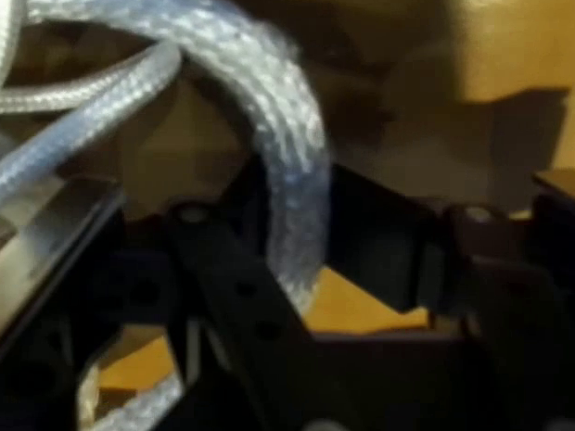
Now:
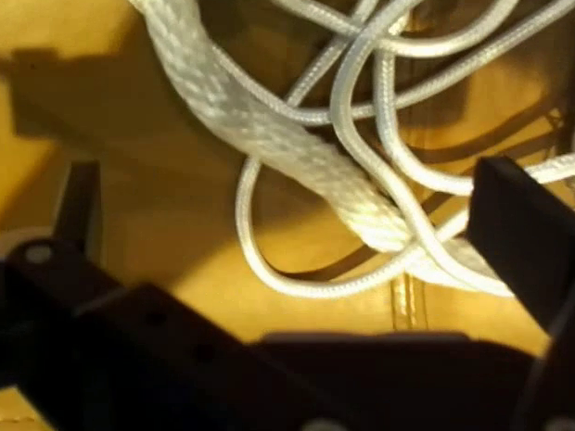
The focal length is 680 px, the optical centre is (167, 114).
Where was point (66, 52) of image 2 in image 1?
out of view
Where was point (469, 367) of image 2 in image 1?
on the gripper
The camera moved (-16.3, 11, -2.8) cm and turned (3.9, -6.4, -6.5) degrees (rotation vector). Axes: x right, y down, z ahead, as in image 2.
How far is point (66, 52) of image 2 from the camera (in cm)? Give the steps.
Same point in image 1: out of view, so can't triangulate
Depth ≈ 23.7 cm
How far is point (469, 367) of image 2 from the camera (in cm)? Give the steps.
Same point in image 1: it moves with the camera, so can't triangulate
Depth ≈ 9.0 cm
